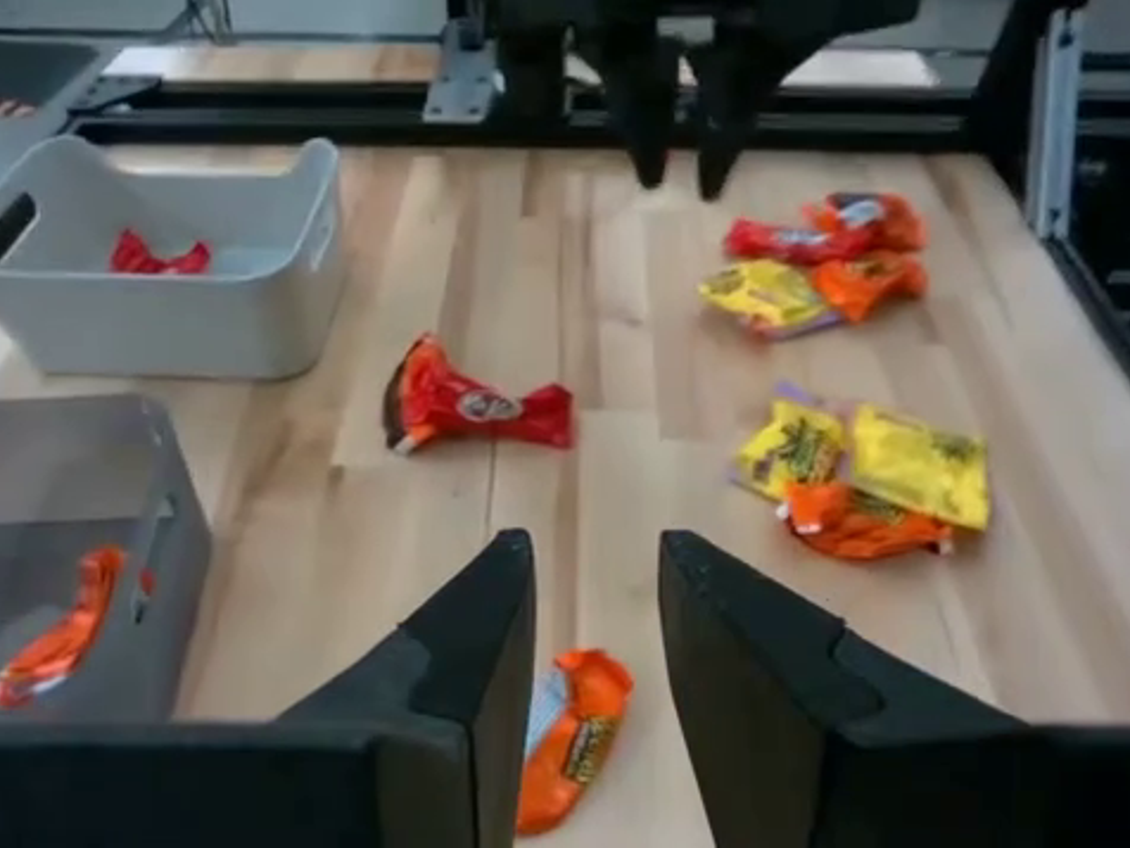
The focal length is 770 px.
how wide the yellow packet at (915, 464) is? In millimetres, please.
Maybe 67 mm.
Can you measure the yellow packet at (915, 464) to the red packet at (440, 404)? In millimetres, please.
Roughly 245 mm in a straight line.
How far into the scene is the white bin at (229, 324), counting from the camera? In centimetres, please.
Around 40.8 cm.
